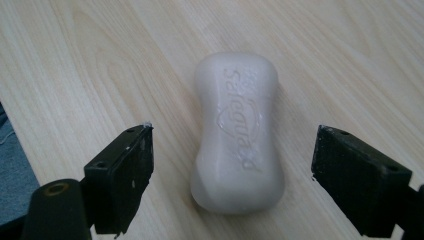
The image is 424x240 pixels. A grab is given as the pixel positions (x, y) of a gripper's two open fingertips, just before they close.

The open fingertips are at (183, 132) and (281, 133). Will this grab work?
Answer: Yes

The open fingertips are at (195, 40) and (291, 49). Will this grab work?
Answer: No

